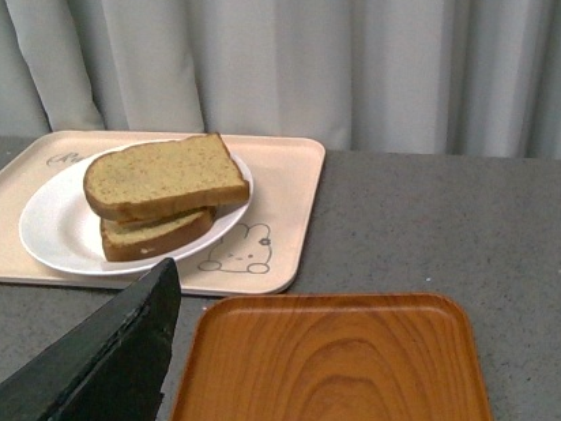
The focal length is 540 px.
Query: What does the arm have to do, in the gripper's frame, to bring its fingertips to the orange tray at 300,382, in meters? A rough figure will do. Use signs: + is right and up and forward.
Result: -0.04, -0.28, 0.18
